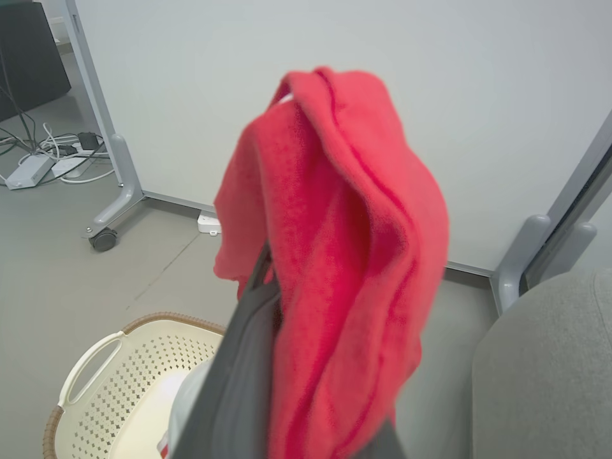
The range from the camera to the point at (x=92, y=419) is 41.5 centimeters.
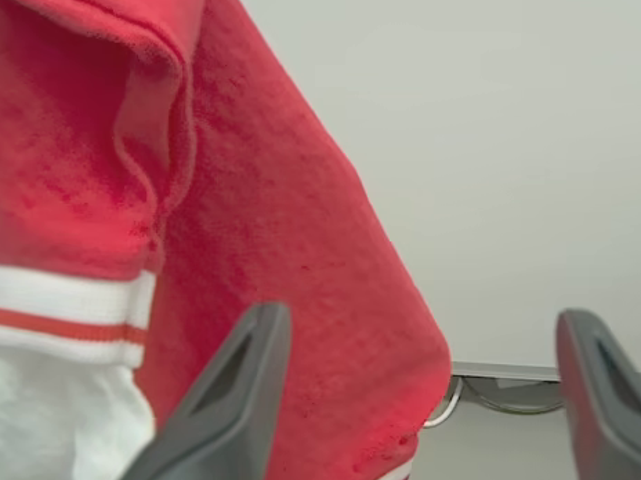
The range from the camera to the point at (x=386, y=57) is 64.8 centimeters.
